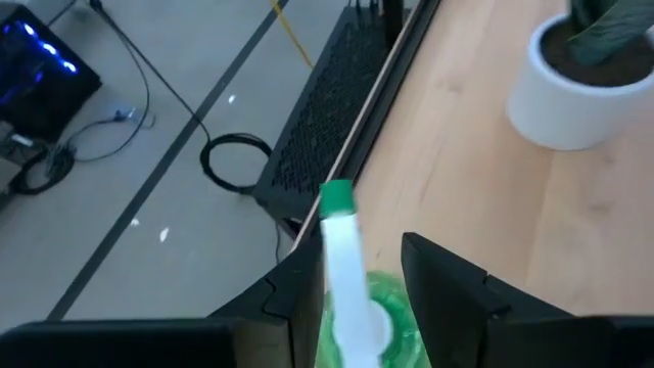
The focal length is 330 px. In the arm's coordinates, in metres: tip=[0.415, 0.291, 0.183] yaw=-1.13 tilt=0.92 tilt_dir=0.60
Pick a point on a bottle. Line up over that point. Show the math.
Bottle: pixel (364, 313)
Spot straight below the gripper: (366, 263)
Offset right in the picture ≈ -0.003 m
Offset up in the picture ≈ -0.016 m
Picture right, in the arm's axes = (cos(yaw), sin(yaw)) = (cos(-1.13), sin(-1.13)) = (0.427, -0.904)
Picture up, in the arm's axes = (-sin(yaw), cos(yaw)) = (0.904, 0.427)
Move = offset right * picture right + offset up * picture up = -0.003 * (0.427, -0.904) + (-0.016) * (0.904, 0.427) = (-0.016, -0.004) m
Goal = tip + move = (0.415, 0.291) + (-0.016, -0.004) = (0.399, 0.287) m
Distance to move = sqrt((-0.016)^2 + (-0.004)^2) = 0.016 m
Lined up before moving (within 0.02 m)? 0.016 < 0.02, so yes
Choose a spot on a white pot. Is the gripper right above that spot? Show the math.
White pot: pixel (557, 92)
Spot straight below the gripper: (366, 263)
Offset right in the picture ≈ 0.147 m
Offset up in the picture ≈ 0.155 m
Picture right, in the arm's axes = (cos(yaw), sin(yaw)) = (cos(-1.13), sin(-1.13)) = (0.427, -0.904)
Picture up, in the arm's axes = (-sin(yaw), cos(yaw)) = (0.904, 0.427)
Move = offset right * picture right + offset up * picture up = 0.147 * (0.427, -0.904) + 0.155 * (0.904, 0.427) = (0.203, -0.067) m
Goal = tip + move = (0.415, 0.291) + (0.203, -0.067) = (0.618, 0.224) m
Distance to move = sqrt(0.203^2 + (-0.067)^2) = 0.214 m
Lined up (within 0.02 m)? 0.214 >= 0.02, so no
